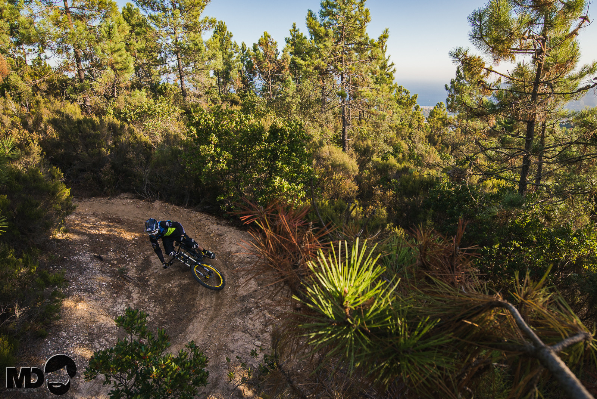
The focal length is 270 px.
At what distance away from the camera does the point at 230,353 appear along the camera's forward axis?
5.12 m

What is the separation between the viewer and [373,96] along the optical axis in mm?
18719

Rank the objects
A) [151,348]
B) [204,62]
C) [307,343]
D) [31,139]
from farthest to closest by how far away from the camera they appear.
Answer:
[204,62] → [31,139] → [151,348] → [307,343]

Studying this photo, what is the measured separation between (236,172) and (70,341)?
5614 millimetres

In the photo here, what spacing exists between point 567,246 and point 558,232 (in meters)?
0.31

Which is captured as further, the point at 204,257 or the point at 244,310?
the point at 204,257

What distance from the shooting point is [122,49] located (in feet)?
53.1

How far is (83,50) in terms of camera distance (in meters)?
15.3

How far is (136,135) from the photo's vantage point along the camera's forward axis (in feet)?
43.0

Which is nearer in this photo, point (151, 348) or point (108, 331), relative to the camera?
point (151, 348)

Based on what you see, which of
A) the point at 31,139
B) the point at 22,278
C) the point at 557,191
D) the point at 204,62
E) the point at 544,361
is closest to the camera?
the point at 544,361

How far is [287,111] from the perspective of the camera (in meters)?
19.7

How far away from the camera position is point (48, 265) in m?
6.14

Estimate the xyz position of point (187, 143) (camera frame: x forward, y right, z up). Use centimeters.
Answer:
(1177, -481, 244)

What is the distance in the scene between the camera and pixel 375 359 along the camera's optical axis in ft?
4.54

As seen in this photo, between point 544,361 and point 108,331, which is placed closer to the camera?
point 544,361

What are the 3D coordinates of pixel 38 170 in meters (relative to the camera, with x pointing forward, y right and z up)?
(6.70, -6.42, 0.72)

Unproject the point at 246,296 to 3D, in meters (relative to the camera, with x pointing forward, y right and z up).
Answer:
(6.47, -1.24, -2.32)

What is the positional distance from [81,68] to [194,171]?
43.2ft

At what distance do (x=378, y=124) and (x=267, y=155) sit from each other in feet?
46.6

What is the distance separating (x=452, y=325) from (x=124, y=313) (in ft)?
21.2

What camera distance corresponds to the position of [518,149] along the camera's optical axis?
7.59 m

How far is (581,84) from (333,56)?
41.4 feet
